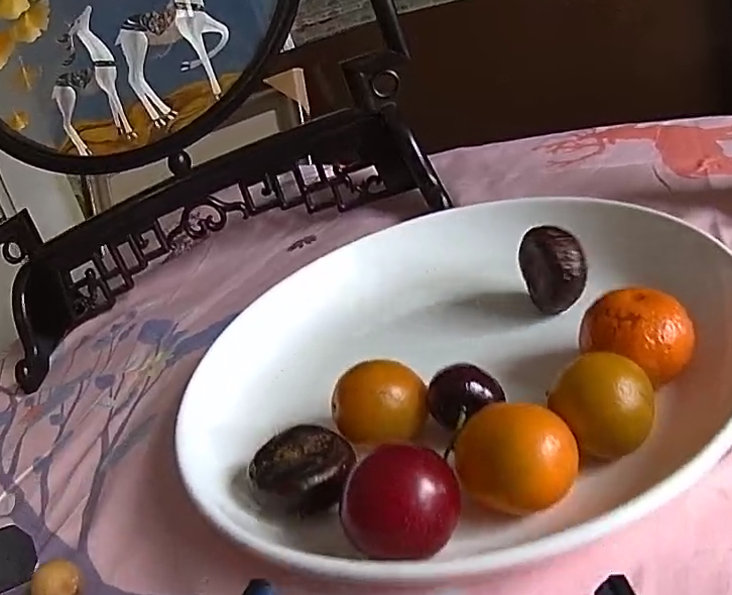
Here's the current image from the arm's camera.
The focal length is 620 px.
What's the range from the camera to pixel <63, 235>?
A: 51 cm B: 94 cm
A
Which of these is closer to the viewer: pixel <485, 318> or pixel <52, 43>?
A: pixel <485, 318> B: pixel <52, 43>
A
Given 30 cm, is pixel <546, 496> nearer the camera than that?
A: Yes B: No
A
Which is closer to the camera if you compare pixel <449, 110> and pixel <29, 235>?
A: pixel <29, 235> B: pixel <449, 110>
A
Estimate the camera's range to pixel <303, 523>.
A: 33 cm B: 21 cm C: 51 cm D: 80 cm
B
